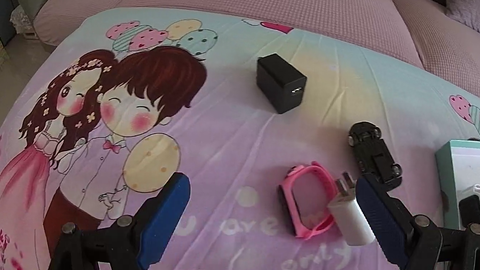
Does the black cube charger near (281, 83) measure less than 42 mm from side to side?

no

Which is further into the scene, the white plug charger near (351, 218) or the black cube charger near (281, 83)?

the black cube charger

Between the pink watch near (306, 200) and the black cube charger near (281, 83), what's the distance?

approximately 109 mm

What's the distance from my viewpoint to the black toy car?

approximately 186 mm

